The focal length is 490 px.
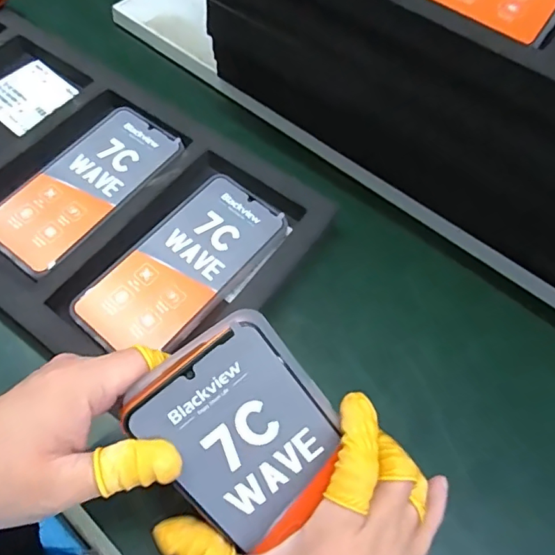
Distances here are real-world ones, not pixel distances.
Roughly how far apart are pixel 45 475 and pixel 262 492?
0.099m

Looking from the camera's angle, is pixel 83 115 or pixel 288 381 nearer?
pixel 288 381

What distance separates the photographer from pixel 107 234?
14.37 inches

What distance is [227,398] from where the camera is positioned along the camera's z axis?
0.728ft

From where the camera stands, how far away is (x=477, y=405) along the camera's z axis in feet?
1.176

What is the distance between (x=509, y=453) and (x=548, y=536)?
0.167ft

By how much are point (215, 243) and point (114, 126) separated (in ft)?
0.488

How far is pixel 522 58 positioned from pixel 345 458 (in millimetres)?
226

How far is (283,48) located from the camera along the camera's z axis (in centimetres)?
36.1

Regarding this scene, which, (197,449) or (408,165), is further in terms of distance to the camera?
(408,165)

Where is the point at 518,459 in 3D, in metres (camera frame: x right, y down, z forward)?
(0.161, 0.122, 0.347)

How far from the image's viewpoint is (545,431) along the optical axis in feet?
1.168

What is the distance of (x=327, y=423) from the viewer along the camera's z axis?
0.241m

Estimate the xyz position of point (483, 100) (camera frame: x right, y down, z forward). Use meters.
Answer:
(0.120, -0.104, 0.297)

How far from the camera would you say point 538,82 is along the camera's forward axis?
0.882ft

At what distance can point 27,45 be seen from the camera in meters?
0.451

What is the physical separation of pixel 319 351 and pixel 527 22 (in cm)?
24.7

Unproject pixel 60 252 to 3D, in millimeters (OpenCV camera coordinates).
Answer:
(-165, -19, 359)

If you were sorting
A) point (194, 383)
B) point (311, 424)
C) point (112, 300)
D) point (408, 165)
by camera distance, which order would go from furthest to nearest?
point (408, 165), point (112, 300), point (311, 424), point (194, 383)

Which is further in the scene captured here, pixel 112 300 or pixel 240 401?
pixel 112 300

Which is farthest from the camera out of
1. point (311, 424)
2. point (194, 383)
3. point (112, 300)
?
point (112, 300)

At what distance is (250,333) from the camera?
219mm

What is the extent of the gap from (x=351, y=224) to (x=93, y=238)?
21.0 centimetres
